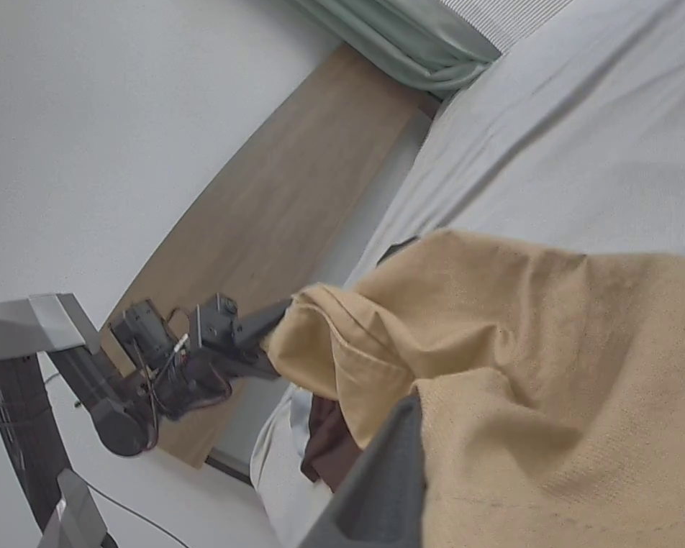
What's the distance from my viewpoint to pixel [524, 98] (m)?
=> Around 0.678 m.
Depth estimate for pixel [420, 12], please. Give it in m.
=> Around 1.052 m.
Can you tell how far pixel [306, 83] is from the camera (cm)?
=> Maybe 119.9 cm.
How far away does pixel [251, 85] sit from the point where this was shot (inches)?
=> Maybe 47.1 in.
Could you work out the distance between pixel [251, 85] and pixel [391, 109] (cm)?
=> Close to 51.4 cm.
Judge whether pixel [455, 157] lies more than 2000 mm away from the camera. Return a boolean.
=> False
